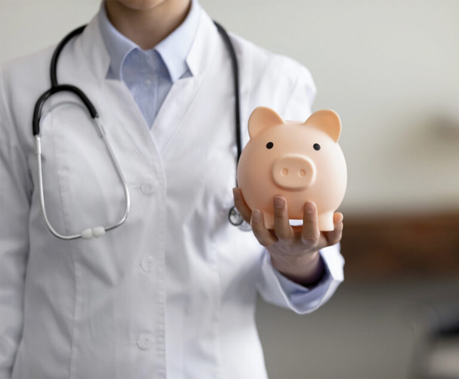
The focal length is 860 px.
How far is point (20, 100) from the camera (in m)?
1.037
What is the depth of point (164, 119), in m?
1.024
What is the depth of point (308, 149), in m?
0.875
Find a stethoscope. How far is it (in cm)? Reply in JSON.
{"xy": [100, 133], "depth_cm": 101.3}
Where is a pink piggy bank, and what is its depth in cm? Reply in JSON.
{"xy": [293, 165], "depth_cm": 86.7}
